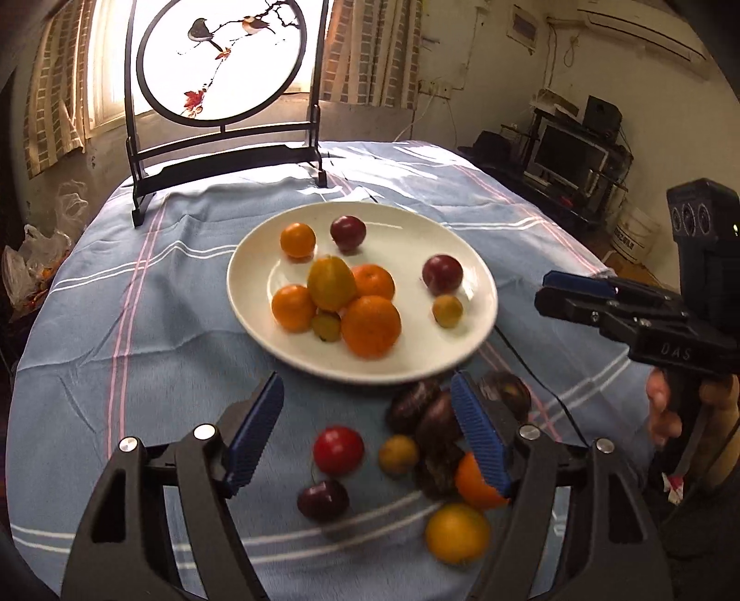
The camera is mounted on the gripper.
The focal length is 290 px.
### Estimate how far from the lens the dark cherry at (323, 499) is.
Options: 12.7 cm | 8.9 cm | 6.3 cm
12.7 cm

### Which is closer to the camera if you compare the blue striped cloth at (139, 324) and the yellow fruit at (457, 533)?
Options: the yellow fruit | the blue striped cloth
the yellow fruit

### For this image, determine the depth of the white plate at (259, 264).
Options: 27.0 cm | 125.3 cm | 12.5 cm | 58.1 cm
27.0 cm

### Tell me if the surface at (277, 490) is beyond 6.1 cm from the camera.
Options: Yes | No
Yes

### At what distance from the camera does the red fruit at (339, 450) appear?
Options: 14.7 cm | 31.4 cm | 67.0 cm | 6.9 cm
14.7 cm

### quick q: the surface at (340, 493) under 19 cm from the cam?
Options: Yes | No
Yes

